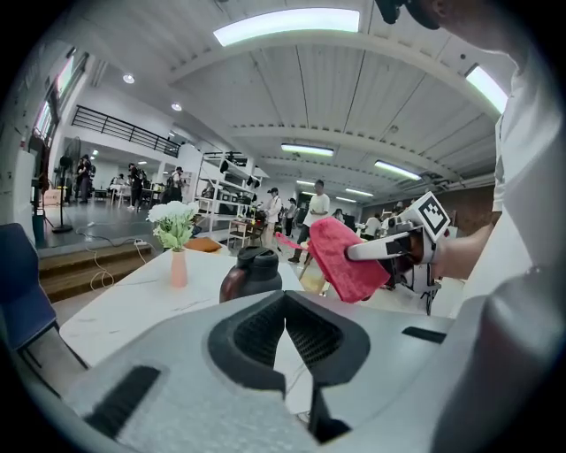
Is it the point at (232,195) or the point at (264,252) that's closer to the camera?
point at (264,252)
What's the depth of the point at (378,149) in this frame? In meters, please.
2.25
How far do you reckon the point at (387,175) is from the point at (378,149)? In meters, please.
1.88
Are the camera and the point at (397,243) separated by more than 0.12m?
yes
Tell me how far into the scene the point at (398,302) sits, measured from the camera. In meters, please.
1.68
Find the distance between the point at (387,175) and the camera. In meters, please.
3.54
